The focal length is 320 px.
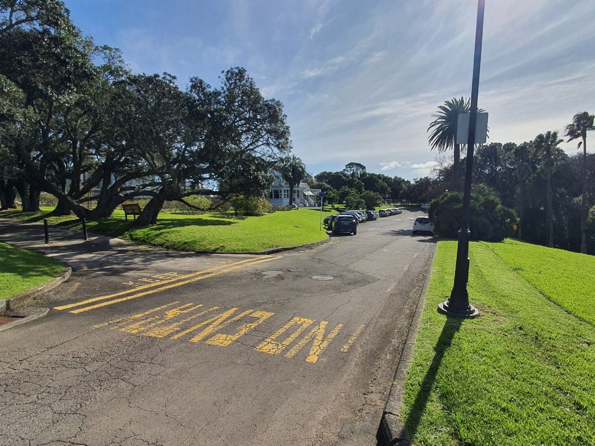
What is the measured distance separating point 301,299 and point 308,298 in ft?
0.51

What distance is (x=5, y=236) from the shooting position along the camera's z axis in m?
17.7

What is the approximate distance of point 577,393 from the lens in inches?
132

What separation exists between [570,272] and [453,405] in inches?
396

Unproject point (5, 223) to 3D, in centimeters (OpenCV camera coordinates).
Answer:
(-2148, 3, 2477)

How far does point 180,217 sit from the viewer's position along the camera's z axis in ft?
97.7

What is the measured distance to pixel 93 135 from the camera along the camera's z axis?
26.9 meters

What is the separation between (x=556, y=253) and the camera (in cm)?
1644

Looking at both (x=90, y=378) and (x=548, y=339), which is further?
(x=548, y=339)

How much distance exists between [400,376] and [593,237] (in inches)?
1750

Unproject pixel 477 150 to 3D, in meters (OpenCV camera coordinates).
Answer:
(29.95, -12.07, 52.13)

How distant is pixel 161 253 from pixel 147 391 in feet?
37.4

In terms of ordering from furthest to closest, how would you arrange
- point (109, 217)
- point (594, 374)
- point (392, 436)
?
point (109, 217)
point (594, 374)
point (392, 436)

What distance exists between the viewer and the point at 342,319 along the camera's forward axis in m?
6.17

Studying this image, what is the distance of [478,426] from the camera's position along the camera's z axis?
2893 millimetres

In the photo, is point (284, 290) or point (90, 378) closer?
point (90, 378)

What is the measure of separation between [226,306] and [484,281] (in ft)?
22.7

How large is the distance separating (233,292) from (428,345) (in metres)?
4.71

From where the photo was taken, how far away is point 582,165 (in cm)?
3915

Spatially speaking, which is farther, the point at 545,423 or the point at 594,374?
the point at 594,374

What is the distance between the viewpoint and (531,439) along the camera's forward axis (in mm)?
2707

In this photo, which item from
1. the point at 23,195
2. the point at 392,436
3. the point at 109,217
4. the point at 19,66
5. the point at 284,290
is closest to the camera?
the point at 392,436

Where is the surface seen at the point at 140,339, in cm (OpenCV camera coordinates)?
(-244, 182, 512)
